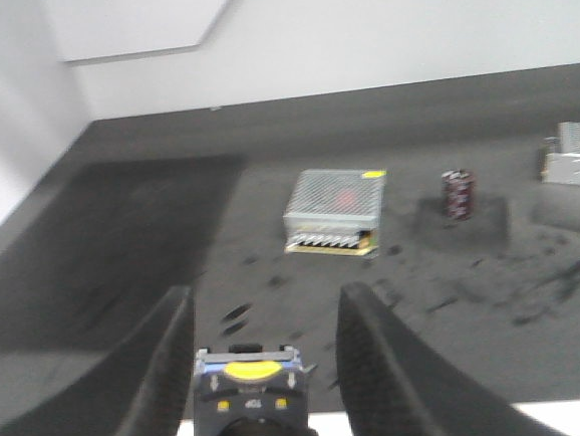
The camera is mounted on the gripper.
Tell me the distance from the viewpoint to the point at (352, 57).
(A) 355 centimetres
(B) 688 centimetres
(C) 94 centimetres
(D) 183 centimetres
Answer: (C)
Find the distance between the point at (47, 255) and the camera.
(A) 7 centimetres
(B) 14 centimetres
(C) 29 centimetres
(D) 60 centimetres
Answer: (D)
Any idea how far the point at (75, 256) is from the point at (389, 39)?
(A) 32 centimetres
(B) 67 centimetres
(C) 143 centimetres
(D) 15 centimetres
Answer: (B)
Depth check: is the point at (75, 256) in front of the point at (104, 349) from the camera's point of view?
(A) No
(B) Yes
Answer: (A)
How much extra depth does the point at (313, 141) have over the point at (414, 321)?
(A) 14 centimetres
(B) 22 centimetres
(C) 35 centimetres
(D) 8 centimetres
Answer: (C)
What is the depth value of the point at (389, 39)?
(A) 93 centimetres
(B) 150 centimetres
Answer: (A)
